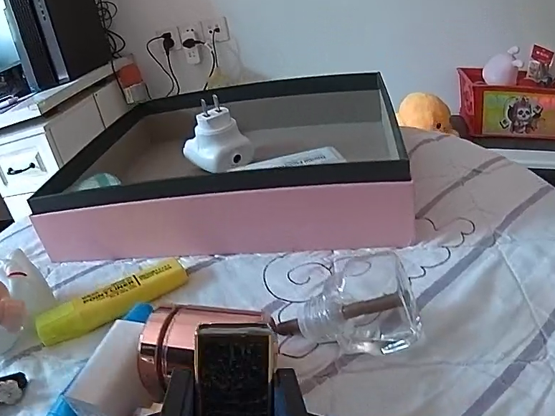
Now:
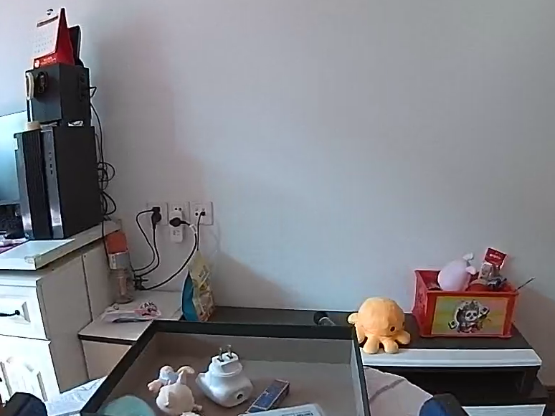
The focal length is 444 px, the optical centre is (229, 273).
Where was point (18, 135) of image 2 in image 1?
out of view
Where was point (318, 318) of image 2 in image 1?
hidden
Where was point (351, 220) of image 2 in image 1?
[379, 17]
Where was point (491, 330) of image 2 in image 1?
[547, 131]
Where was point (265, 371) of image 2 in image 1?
[275, 138]
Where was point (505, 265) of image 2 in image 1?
[554, 63]
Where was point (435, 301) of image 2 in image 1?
[482, 97]
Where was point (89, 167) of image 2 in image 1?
[87, 7]
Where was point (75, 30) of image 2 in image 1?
out of view
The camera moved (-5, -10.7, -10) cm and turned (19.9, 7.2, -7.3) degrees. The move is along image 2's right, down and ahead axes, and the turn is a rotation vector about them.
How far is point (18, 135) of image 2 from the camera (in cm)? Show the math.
In image 1: out of view, so can't triangulate
Estimated depth: about 127.8 cm
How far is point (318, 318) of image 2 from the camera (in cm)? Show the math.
In image 1: hidden, so can't triangulate
Estimated depth: about 143.7 cm
